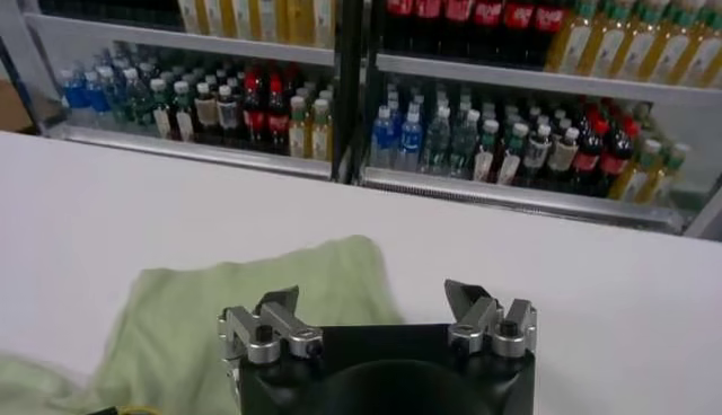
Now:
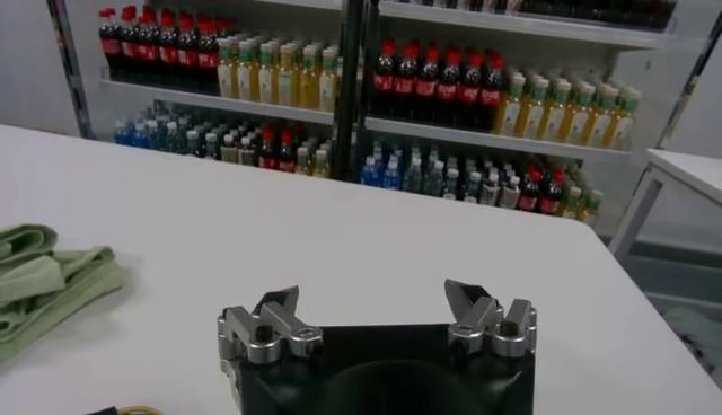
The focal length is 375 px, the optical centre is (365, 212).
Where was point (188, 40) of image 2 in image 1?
out of view
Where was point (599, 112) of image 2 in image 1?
[706, 34]
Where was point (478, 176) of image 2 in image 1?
[524, 129]
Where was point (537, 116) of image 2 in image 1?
[614, 45]
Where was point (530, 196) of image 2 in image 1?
[591, 154]
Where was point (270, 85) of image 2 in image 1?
[248, 13]
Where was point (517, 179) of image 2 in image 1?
[575, 133]
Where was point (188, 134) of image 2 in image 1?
[153, 85]
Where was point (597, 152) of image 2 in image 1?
[692, 94]
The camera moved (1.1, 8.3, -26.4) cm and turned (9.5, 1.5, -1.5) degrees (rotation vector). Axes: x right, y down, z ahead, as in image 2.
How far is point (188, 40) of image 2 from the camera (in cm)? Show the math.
In image 1: out of view, so can't triangulate
Estimated depth ≈ 126.3 cm
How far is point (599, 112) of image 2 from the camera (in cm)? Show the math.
In image 1: (706, 34)
Lens distortion: small
Without the rotation = (706, 34) rotated by (-9.5, -1.5, 1.5) degrees = (673, 116)
Parallax in x = 673 - 599 = 74 px
Pixels from centre = 673 - 365 = 308 px
Depth = (focal length × move right - pixels from centre × move ahead) / parallax = (375 × 1.1 - 308 × (-26.4)) / 74 = (412.5 - (-8131.2)) / 74 = 8543.7 / 74 = 115.5 cm
